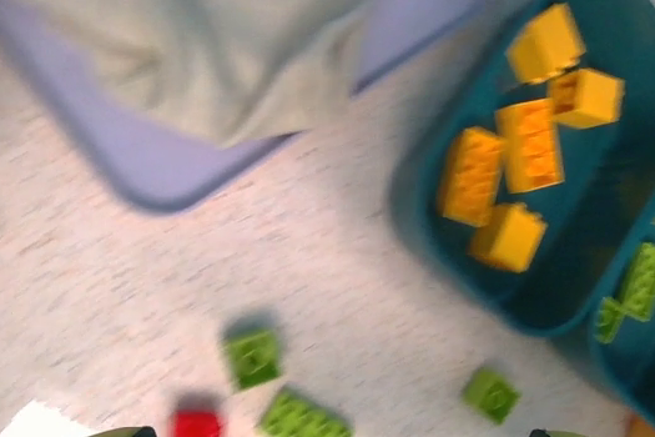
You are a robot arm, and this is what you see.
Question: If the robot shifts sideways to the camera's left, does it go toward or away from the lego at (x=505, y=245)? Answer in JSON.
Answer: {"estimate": "away from"}

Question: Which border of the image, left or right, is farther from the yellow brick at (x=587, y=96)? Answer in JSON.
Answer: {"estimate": "left"}

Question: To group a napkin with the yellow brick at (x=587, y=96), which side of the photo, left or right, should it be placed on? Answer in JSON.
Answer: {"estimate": "right"}

